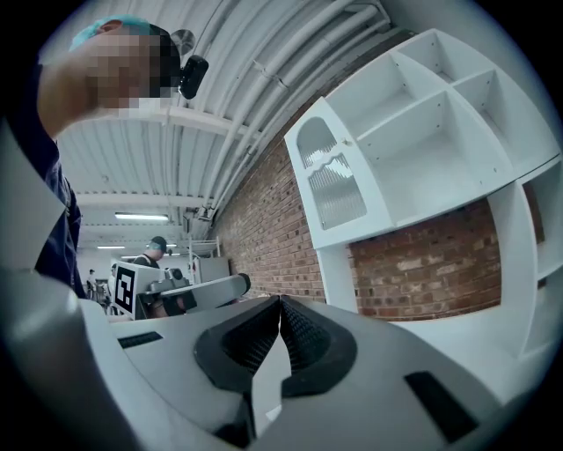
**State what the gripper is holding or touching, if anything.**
The gripper doesn't appear to be holding anything.

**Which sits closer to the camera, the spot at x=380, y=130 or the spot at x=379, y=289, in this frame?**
The spot at x=380, y=130

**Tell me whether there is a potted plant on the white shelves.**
No, there isn't.

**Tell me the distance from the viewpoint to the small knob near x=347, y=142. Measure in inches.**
Around 15.7in

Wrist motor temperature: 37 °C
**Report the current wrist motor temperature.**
The wrist motor temperature is 37 °C.

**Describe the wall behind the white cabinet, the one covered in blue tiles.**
The wall behind the white cabinet is not blue tile; it is reddish-brown brick.

